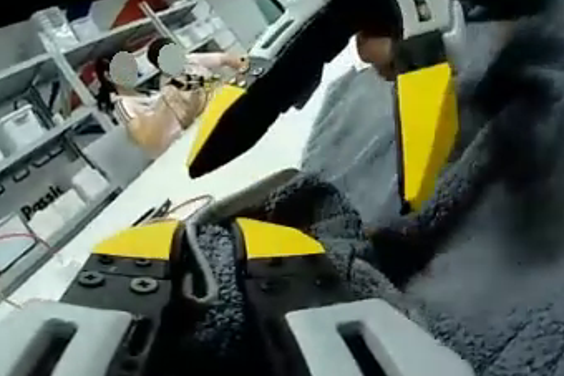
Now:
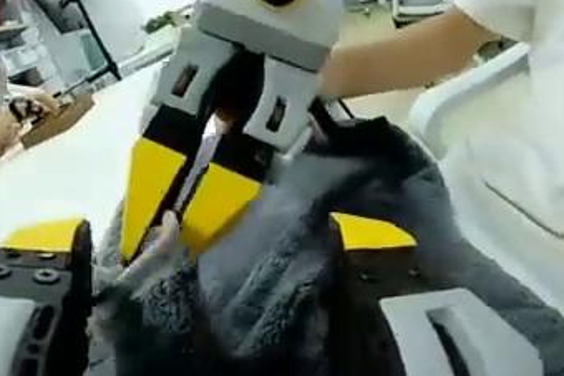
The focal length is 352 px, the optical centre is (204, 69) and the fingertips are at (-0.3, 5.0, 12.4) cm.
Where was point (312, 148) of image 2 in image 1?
[475, 17]
